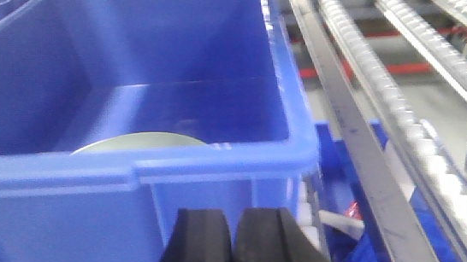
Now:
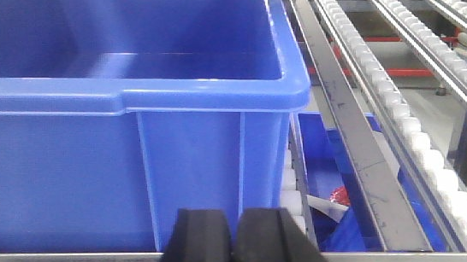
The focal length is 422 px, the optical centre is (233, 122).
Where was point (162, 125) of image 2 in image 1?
[175, 190]
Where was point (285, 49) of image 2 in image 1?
[291, 101]
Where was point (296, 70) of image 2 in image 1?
[303, 128]
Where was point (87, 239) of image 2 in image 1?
out of view
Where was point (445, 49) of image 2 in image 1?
[456, 59]
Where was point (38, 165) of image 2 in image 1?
[59, 233]
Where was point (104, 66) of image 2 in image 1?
[118, 101]
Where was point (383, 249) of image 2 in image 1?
out of view
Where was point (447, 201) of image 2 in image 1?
[466, 230]
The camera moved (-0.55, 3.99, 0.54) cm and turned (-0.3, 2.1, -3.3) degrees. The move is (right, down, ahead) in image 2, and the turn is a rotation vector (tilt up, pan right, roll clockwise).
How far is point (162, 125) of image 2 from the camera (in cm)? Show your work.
Match in image 1: (175, 190)
Lens distortion: small
Without the rotation = (175, 190) rotated by (0.3, -2.1, 3.3) degrees = (155, 184)
Disparity in y = 184 - 125 = 59 px
Pixels from centre = 184 - 122 = 62 px
Depth = (focal length * move down - pixels from centre * move ahead) / disparity = (422 * 3.99 - 62 * 0.54) / 59 = (1683.78 - 33.48) / 59 = 1650.3 / 59 = 28.0 cm
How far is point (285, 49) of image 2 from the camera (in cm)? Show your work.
Match in image 1: (291, 101)
Lens distortion: small
Without the rotation = (291, 101) rotated by (0.3, -2.1, 3.3) degrees = (277, 102)
Disparity in y = 102 - 49 = 53 px
Pixels from centre = 102 - 122 = -20 px
Depth = (focal length * move down - pixels from centre * move ahead) / disparity = (422 * 3.99 - (-20) * 0.54) / 53 = (1683.78 - (-10.8)) / 53 = 1694.58 / 53 = 32.0 cm
